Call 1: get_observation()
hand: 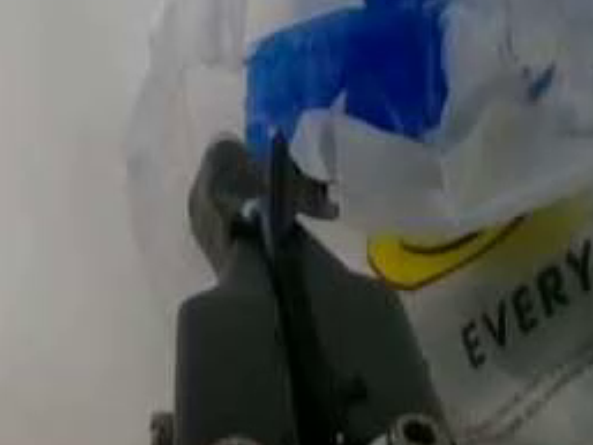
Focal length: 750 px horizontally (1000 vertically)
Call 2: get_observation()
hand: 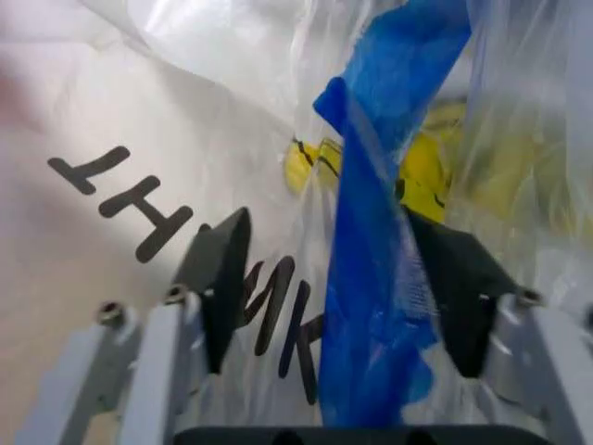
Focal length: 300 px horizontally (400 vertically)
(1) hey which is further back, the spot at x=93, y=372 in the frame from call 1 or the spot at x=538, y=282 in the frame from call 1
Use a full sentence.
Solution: I'd go with the spot at x=93, y=372 in the frame from call 1.
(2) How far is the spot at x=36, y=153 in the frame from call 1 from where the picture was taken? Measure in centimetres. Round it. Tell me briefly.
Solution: Close to 57 centimeters.
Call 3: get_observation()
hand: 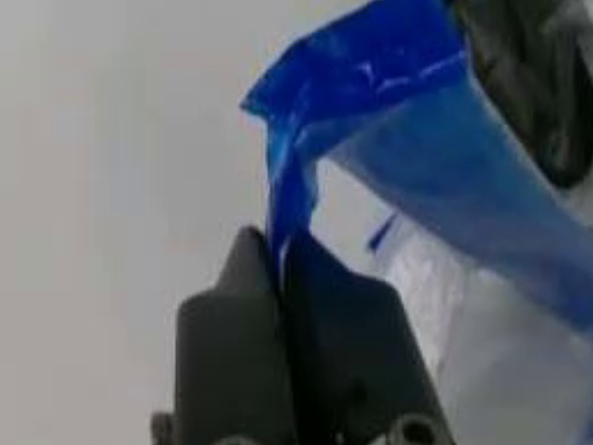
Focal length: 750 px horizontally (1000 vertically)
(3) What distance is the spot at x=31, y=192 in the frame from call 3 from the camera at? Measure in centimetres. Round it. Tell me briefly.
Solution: It's roughly 66 centimeters from the lens.
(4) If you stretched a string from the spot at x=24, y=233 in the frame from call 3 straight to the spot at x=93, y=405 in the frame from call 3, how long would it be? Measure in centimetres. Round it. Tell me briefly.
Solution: Approximately 14 centimeters.
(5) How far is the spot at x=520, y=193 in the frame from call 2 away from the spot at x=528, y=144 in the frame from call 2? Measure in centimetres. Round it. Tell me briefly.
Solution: ~2 centimeters
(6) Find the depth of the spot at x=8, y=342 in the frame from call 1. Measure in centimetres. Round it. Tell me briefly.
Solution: 63 centimeters.
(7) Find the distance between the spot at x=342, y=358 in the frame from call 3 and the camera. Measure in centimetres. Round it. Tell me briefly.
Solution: It's about 11 centimeters away.
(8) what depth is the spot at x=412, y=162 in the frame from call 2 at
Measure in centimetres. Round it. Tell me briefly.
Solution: Close to 17 centimeters.
